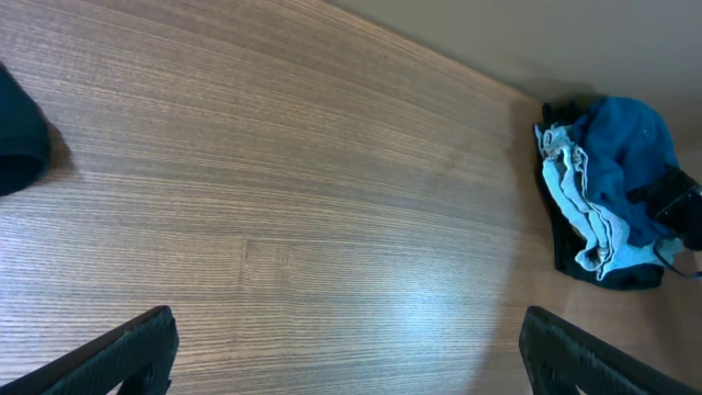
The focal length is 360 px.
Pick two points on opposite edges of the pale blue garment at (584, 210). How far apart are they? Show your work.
Actual size ~ 21.3 cm
Endpoints: (538, 147), (625, 267)
Size in pixels = sqrt((625 - 538)**2 + (267 - 147)**2) = 148 px
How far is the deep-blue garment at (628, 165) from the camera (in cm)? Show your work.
Actual size ~ 20.7 cm
Endpoints: (614, 98), (646, 244)
Size in pixels = sqrt((646 - 614)**2 + (244 - 98)**2) = 149 px
Distance = focal length * actual size / size in pixels = 360 * 20.7 / 149 = 50.0 cm
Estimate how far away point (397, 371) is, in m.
0.34
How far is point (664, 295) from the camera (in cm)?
64.0
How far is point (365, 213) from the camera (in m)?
0.36
